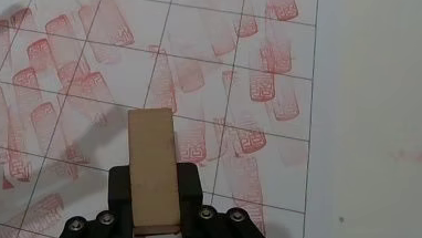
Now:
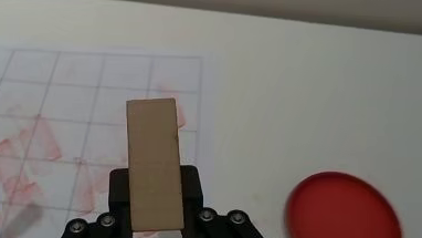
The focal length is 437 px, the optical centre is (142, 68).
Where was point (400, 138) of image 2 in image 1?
out of view
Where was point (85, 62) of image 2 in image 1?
out of view
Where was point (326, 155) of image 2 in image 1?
out of view
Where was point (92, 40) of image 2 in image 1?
out of view
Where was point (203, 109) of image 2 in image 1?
out of view
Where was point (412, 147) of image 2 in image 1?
out of view
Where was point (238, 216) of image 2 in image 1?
on the gripper
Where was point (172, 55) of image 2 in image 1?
out of view
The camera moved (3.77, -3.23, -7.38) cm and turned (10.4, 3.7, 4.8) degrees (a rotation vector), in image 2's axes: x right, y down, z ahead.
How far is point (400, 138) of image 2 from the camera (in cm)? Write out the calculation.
Same point in image 1: out of view, so can't triangulate
Depth ~ 29.7 cm
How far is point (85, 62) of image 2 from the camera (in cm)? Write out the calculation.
Same point in image 1: out of view, so can't triangulate
Depth ~ 35.4 cm
